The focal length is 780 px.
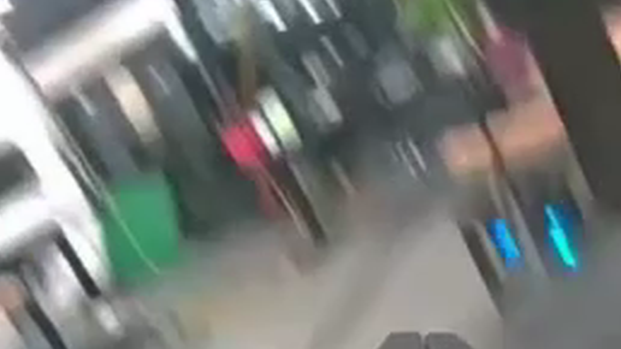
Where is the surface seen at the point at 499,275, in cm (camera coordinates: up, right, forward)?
(-34.3, 64.2, 258.9)

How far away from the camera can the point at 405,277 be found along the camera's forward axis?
12.432 feet

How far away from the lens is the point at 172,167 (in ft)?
15.557

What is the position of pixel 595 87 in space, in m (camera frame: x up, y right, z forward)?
(0.057, 0.189, 0.510)

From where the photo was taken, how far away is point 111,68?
4628 mm

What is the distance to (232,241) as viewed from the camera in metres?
4.845

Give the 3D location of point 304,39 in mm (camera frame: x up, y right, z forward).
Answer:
(758, -26, 4516)

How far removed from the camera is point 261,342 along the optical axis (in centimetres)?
386.8

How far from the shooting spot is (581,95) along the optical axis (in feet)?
1.682

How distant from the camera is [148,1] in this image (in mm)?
4579

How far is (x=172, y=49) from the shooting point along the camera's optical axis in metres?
4.616

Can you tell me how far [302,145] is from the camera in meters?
4.649
